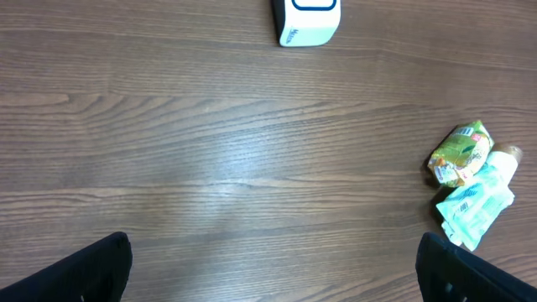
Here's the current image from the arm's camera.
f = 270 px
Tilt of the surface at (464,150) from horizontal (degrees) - 54°
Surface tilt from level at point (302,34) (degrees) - 83°
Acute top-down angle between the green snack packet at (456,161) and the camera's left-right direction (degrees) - 41°
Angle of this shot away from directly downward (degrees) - 17°
